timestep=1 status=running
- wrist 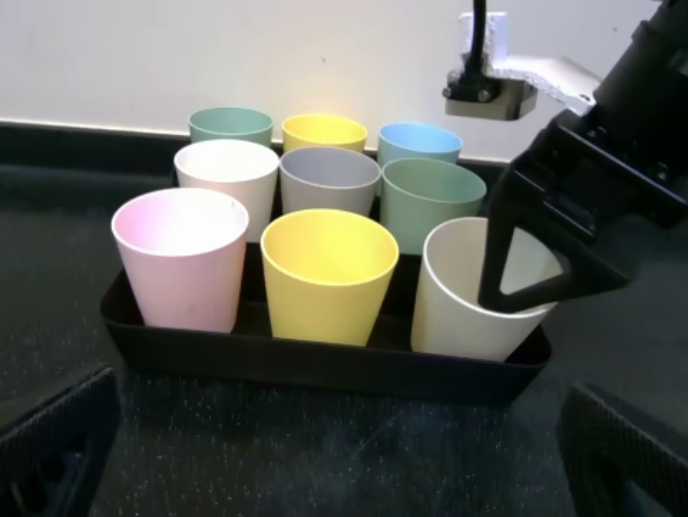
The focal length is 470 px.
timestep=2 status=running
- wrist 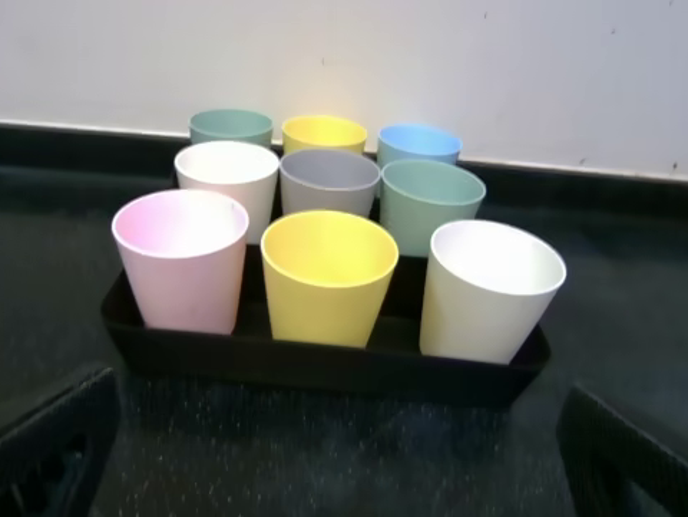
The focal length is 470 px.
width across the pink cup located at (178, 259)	2.6 inches.
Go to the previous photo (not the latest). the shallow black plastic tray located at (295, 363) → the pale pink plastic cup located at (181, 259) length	3.5 inches.
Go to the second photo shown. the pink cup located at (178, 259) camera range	9.4 inches.
